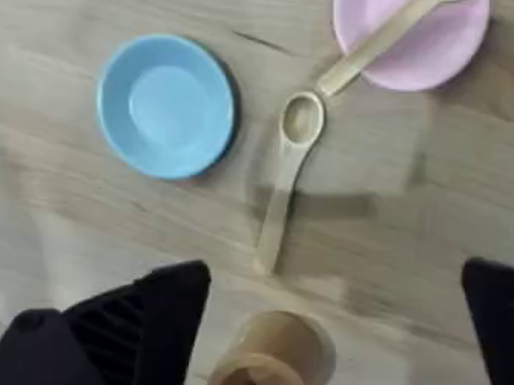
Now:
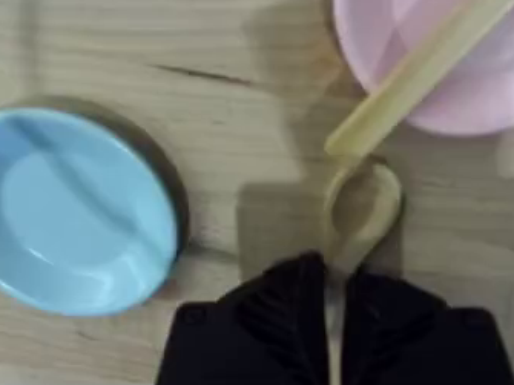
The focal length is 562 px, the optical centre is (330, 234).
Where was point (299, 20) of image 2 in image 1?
[316, 17]
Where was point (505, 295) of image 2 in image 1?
[419, 215]
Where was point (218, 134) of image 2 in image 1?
[258, 76]
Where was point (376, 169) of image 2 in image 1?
[346, 110]
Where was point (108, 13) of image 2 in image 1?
out of view
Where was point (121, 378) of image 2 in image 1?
[156, 247]
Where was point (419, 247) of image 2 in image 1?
[367, 171]
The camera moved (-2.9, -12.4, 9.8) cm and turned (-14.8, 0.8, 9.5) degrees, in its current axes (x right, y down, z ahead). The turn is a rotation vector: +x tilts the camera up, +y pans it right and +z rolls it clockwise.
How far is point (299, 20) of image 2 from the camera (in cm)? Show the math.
In image 1: (316, 17)
Lens distortion: small
Corrected for the turn = (316, 17) rotated by (14.8, -0.8, -9.5) degrees = (251, -165)
Shift in y = -165 − 20 = -185 px
Pixels from centre = -165 − 234 = -399 px
Depth = (focal length × move down − pixels from centre × move ahead) ÷ shift = (562 × (-12.4) − (-399) × 9.8) ÷ (-185) = (-6968.8 − (-3910.2)) ÷ (-185) = -3058.6 ÷ (-185) = 16.5 cm
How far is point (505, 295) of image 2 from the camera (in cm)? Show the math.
In image 1: (419, 215)
Lens distortion: small
Corrected for the turn = (419, 215) rotated by (14.8, -0.8, -9.5) degrees = (398, 51)
Shift in y = 51 − 295 = -244 px
Pixels from centre = 51 − 234 = -183 px
Depth = (focal length × move down − pixels from centre × move ahead) ÷ shift = (562 × (-12.4) − (-183) × 9.8) ÷ (-244) = (-6968.8 − (-1793.4)) ÷ (-244) = -5175.4 ÷ (-244) = 21.2 cm
